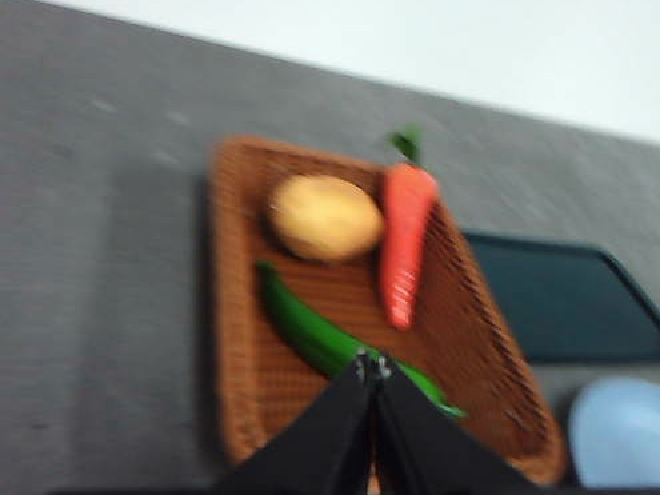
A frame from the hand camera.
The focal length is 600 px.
How far does the camera sit from the potato at (x=326, y=216) in centimetres? A rough figure will do. Just the number.
43
Work out which of the basket at (x=236, y=371) and the pepper at (x=316, y=334) is closer to the camera.
basket
Tell me how far into the scene pixel (x=618, y=444) sits, measured from the camera. Use centimetres. A rough figure will do. Just the number.
45
